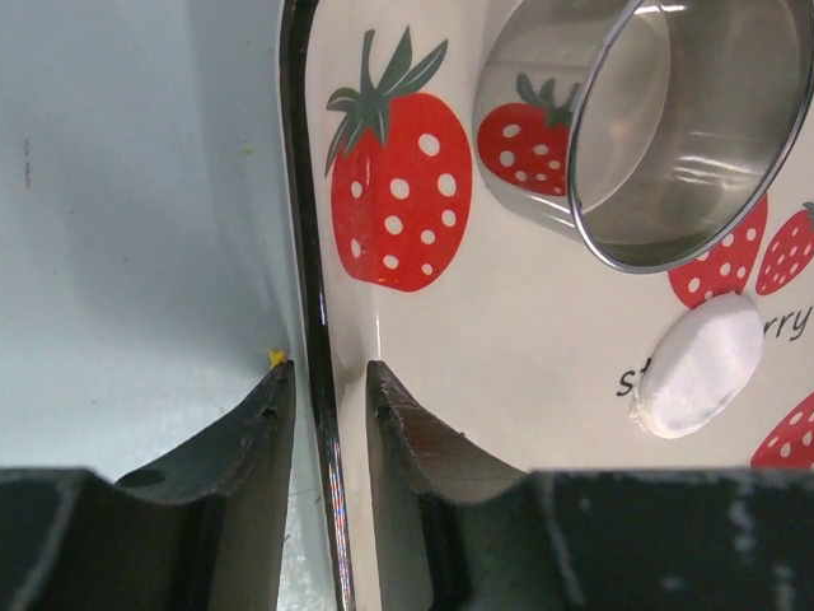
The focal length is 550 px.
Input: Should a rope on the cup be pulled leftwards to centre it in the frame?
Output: yes
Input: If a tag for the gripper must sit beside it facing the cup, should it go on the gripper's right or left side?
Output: right
